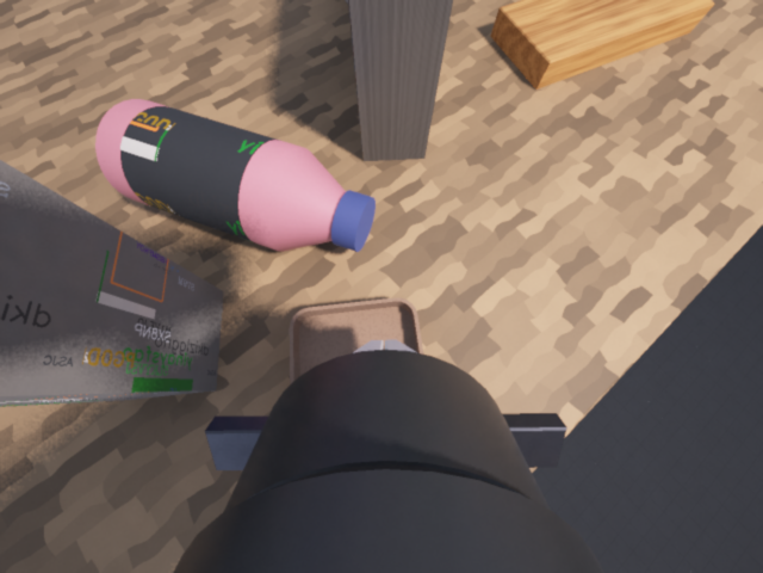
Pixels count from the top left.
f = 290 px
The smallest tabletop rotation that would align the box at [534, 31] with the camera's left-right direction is 25°.
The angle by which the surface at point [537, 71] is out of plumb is 1°.
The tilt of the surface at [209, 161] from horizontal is 17°.
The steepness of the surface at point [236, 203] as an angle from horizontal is 47°.
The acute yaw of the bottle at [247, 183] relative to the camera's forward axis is 68°.
